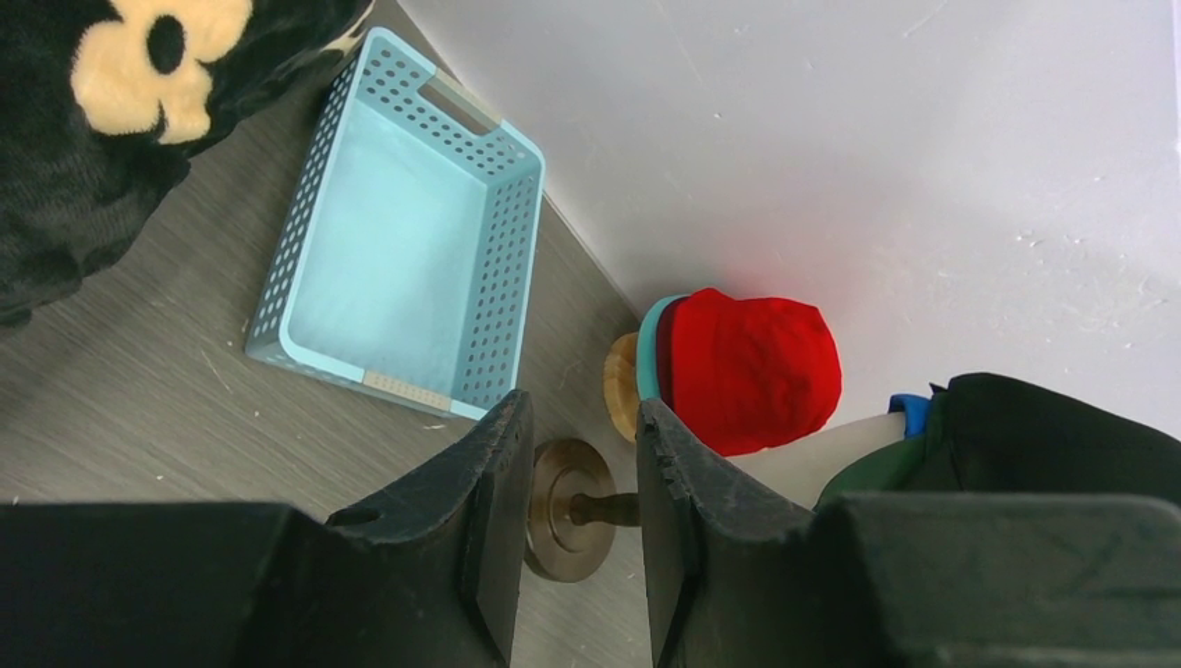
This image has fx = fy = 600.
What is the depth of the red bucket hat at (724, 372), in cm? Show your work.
Physical size: about 19.8 cm
Edge pixels: (658, 372), (841, 372)
Size in the image = 841 - 658 = 183 px
Distance = focal length * physical size / size in the image = 600 * 19.8 / 183 = 64.9 cm
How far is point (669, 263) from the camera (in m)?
0.796
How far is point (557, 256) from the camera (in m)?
0.752
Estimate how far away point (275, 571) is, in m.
0.034
